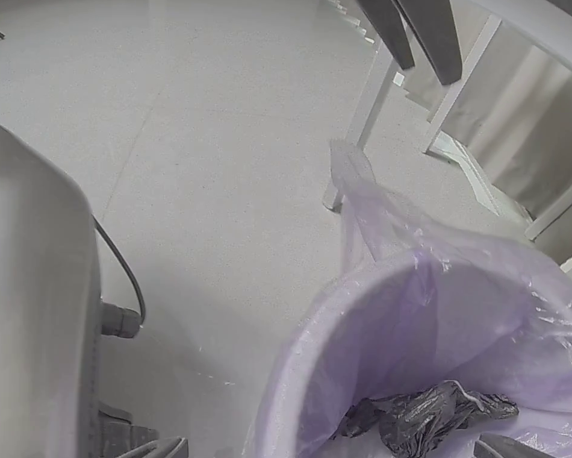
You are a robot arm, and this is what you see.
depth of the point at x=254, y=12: 1.294 m
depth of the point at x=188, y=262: 0.407 m
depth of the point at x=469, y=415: 0.174 m
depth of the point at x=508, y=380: 0.174 m
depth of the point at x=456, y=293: 0.165 m
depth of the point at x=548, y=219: 0.549 m
